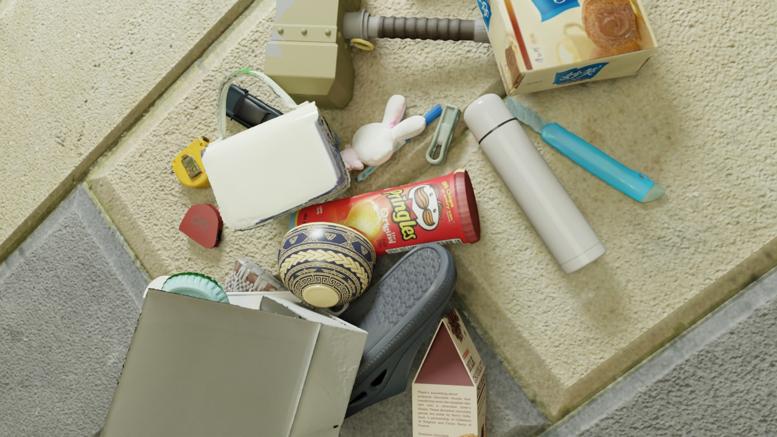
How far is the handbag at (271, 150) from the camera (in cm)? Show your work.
Opposite edges: (237, 70), (290, 212)
Real span across the line of sight: about 17.6 cm
Span in the image = sqrt((290 - 237)^2 + (212 - 70)^2) = 152 px
Focal length: about 560 px
Distance from the camera = focal length * real span / span in the image = 560 * 17.6 / 152 = 64.8 cm
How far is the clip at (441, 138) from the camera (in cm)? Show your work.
Opposite edges: (452, 104), (432, 165)
Real span across the line of sight: about 7.8 cm
Span in the image = sqrt((452 - 432)^2 + (165 - 104)^2) = 64 px
Distance from the camera = focal length * real span / span in the image = 560 * 7.8 / 64 = 68.2 cm
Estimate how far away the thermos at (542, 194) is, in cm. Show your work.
Opposite edges: (476, 98), (587, 264)
Real span across the line of sight: about 22.8 cm
Span in the image = sqrt((587 - 476)^2 + (264 - 98)^2) = 200 px
Distance from the camera = focal length * real span / span in the image = 560 * 22.8 / 200 = 63.8 cm
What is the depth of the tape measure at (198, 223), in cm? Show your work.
Opposite edges: (184, 215), (221, 238)
Real span across the line of sight: about 6.0 cm
Span in the image = sqrt((221 - 184)^2 + (238 - 215)^2) = 44 px
Distance from the camera = focal length * real span / span in the image = 560 * 6.0 / 44 = 76.4 cm
